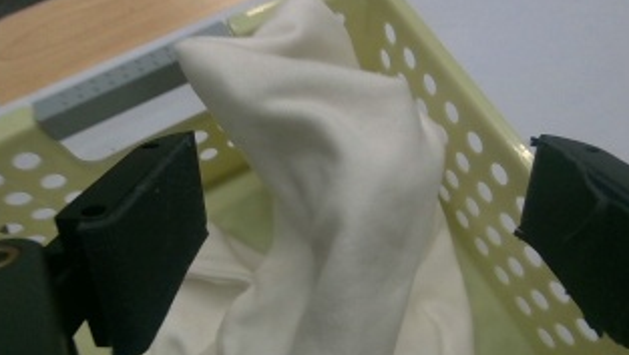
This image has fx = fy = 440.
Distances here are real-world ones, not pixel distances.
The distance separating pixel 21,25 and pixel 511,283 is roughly 0.350 m.
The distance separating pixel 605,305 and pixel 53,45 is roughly 0.342 m.
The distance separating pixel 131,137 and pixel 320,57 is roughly 0.129 m.
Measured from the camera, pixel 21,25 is 0.314 m away.
